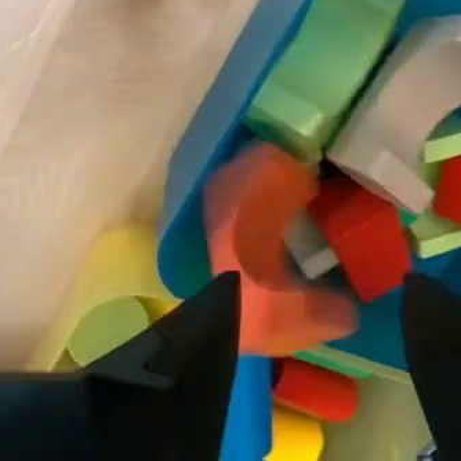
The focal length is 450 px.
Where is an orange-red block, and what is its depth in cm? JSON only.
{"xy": [315, 391], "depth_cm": 25.6}
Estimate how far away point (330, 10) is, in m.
0.137
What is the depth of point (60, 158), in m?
0.178
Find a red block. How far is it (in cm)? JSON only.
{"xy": [355, 217], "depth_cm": 18.4}
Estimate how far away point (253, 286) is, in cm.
13.9
